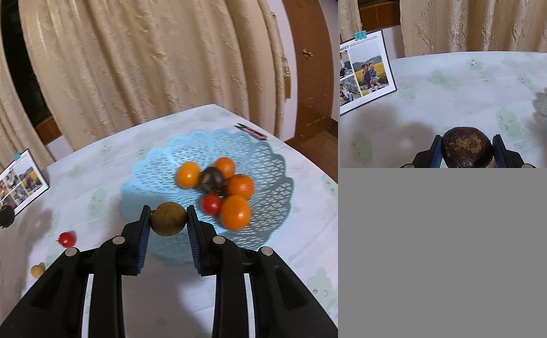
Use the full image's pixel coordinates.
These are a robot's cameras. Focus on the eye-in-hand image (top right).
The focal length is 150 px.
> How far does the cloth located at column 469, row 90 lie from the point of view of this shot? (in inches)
13.4 in
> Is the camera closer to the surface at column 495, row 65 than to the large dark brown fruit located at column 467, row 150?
no
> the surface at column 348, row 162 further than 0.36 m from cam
no
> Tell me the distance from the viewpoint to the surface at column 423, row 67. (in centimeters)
41.0 cm
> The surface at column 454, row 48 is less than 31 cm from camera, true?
no
